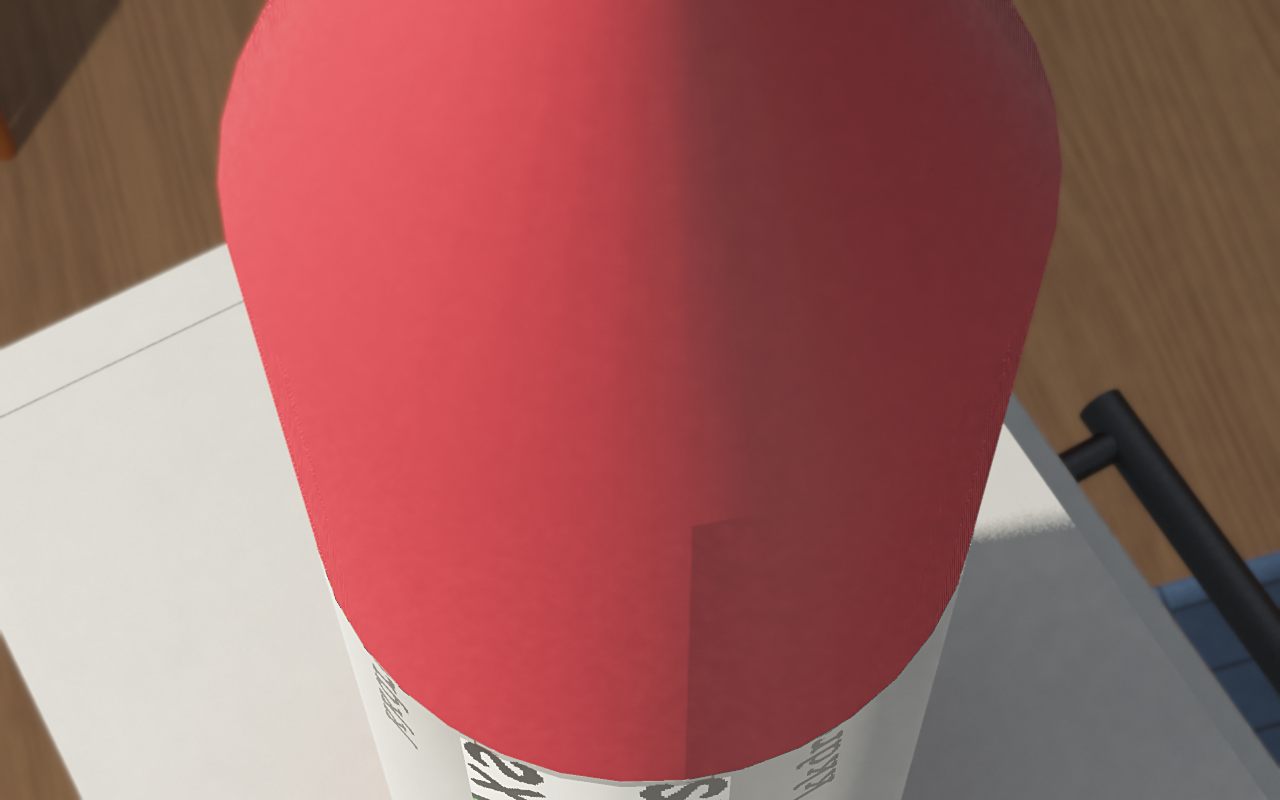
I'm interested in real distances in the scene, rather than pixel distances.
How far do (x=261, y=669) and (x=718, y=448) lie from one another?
0.862 ft

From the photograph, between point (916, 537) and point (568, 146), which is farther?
point (916, 537)

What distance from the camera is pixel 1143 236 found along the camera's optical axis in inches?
77.81

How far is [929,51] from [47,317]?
178.1 centimetres

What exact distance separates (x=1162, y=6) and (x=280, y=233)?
1.91 m

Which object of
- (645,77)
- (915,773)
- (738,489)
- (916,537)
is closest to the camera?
(645,77)

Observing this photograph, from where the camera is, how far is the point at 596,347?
0.769ft

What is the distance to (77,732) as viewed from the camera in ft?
1.58

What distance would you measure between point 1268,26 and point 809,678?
1.87m

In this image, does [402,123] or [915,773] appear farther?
[915,773]

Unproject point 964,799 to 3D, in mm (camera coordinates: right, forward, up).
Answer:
(61, 475, -75)

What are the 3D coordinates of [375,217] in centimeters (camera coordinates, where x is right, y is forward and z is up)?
(-2.5, 23.8, 1.7)

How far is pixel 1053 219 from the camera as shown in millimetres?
260

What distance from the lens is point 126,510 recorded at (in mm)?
503

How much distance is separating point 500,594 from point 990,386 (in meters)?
0.06

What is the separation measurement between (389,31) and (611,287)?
0.100 ft

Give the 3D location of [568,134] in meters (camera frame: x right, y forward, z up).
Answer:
(-0.006, 0.222, 0.023)

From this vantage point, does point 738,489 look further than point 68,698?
No

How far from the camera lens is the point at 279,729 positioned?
1.581 feet

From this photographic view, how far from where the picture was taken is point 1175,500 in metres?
0.56

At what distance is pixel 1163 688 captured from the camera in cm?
48.5

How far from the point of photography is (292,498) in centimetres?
50.4

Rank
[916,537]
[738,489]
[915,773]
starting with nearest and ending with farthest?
[738,489] → [916,537] → [915,773]
